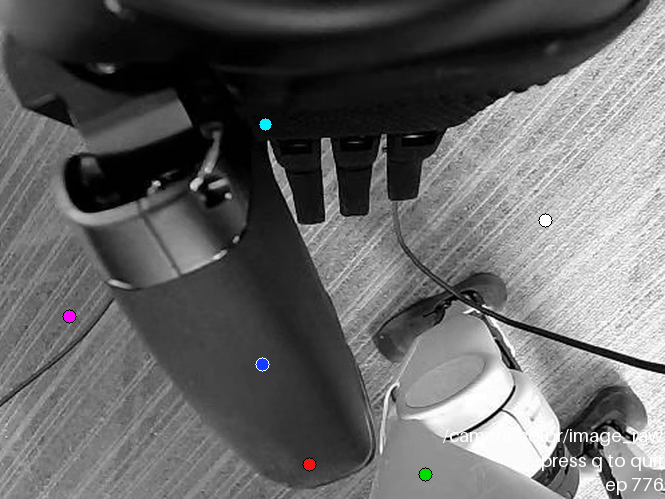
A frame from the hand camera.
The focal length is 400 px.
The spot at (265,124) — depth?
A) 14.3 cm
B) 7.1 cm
B) 7.1 cm
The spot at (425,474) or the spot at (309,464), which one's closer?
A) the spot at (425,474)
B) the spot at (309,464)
B) the spot at (309,464)
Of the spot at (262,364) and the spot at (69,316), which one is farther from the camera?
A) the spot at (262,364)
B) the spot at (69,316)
B) the spot at (69,316)
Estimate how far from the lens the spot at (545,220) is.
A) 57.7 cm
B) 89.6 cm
A) 57.7 cm
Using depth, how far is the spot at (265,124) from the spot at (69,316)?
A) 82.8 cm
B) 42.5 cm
A) 82.8 cm
